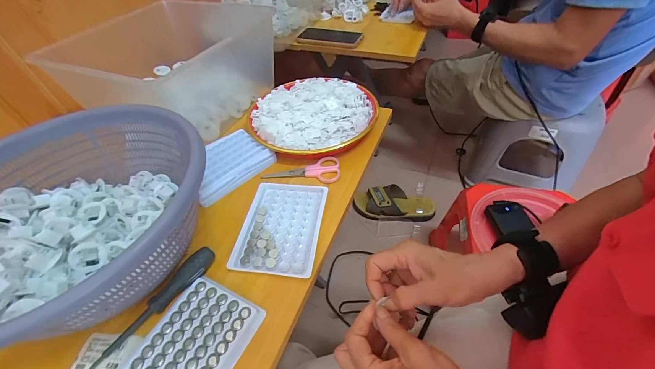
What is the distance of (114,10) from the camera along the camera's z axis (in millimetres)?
683

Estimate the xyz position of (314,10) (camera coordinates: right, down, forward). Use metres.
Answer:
(-0.040, -0.527, 0.868)

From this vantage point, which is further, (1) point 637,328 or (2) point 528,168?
(2) point 528,168

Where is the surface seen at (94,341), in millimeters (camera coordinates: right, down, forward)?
(-234, 157, 288)

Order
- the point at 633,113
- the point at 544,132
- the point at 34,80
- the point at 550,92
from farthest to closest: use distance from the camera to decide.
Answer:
1. the point at 633,113
2. the point at 544,132
3. the point at 550,92
4. the point at 34,80

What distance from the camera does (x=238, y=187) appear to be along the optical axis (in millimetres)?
419

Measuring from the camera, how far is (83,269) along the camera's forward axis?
12.52 inches

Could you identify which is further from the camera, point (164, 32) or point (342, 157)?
point (164, 32)

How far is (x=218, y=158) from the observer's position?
0.44 meters

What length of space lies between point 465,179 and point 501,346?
827 mm

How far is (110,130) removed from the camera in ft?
1.28

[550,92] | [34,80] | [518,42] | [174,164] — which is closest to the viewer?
[174,164]

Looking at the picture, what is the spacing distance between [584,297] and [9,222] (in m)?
0.57

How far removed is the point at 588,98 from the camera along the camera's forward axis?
0.71 m

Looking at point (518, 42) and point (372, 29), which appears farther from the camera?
point (372, 29)

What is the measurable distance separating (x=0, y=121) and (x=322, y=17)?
29.80 inches

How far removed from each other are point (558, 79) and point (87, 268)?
952 millimetres

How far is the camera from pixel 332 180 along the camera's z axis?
0.41 meters

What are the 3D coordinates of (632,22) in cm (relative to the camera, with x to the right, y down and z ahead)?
(58.7, -31.2, 55.2)

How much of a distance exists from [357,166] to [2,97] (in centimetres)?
60.0

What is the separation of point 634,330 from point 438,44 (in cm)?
189.2

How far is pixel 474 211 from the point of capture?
629mm

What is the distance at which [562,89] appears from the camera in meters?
0.68
